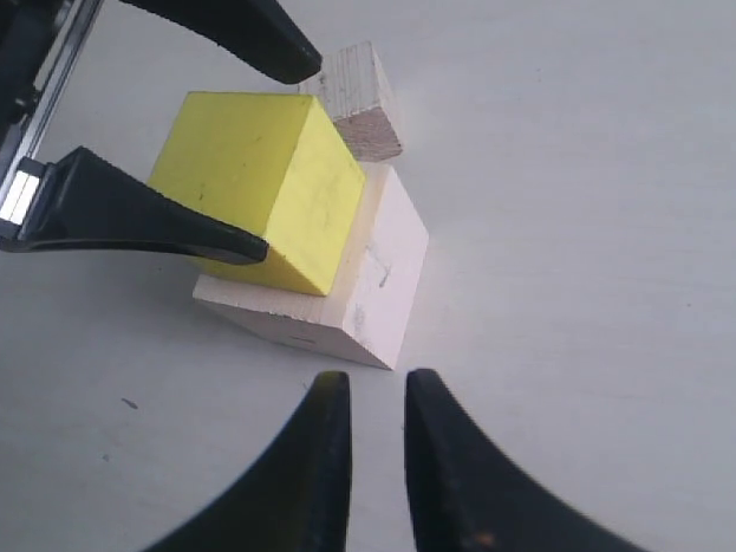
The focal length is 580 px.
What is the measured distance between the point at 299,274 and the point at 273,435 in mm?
135

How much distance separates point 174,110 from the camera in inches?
17.94

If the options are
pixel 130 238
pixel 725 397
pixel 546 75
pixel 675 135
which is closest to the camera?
pixel 130 238

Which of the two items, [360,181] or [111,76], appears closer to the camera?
[360,181]

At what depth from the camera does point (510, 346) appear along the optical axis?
0.981 ft

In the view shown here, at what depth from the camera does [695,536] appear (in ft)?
0.808

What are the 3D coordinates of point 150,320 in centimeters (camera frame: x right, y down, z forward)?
(-14.3, 2.9, 38.7)

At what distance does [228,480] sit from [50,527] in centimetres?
12.2

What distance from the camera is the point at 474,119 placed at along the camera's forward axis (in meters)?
0.356

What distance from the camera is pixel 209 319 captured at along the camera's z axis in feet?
1.216

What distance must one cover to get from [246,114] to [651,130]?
221mm

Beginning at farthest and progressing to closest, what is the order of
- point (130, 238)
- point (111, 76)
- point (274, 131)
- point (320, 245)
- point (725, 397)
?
point (111, 76), point (725, 397), point (320, 245), point (274, 131), point (130, 238)

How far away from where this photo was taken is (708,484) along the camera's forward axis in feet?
0.824

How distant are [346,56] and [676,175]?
0.193m

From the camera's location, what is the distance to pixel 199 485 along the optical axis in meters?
0.333

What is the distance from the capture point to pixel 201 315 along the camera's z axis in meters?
0.374

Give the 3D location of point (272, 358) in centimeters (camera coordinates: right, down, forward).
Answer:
(-5.6, 4.8, 34.5)

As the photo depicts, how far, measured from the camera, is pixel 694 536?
246 mm

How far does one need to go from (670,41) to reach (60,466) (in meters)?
0.443

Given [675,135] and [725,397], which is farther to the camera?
[675,135]

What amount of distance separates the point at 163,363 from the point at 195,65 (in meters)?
0.244

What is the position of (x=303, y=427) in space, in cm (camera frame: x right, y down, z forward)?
(-1.0, 2.4, 9.3)

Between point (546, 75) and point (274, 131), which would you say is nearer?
point (274, 131)
